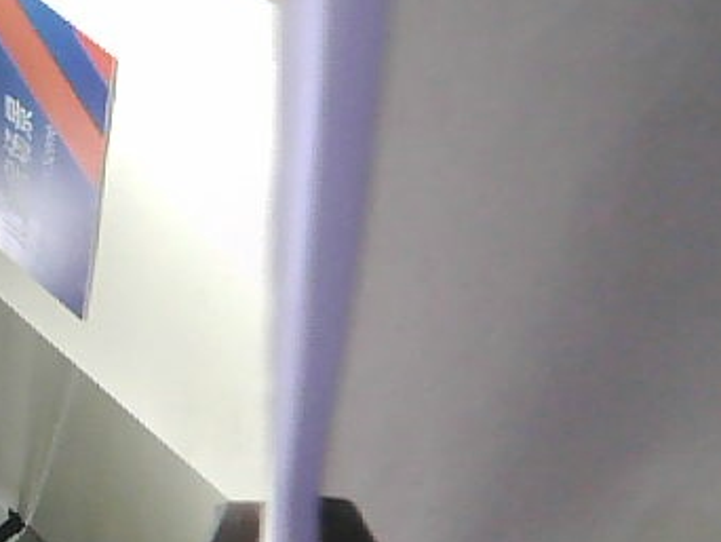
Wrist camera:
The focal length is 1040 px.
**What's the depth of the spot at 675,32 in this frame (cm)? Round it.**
Estimated at 18 cm.

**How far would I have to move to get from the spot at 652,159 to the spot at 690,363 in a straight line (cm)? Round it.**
Somewhere around 4 cm.

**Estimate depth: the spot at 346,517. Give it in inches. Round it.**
Its depth is about 4 in.

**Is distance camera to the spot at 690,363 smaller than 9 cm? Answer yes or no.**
No

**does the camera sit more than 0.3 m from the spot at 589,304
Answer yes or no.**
No

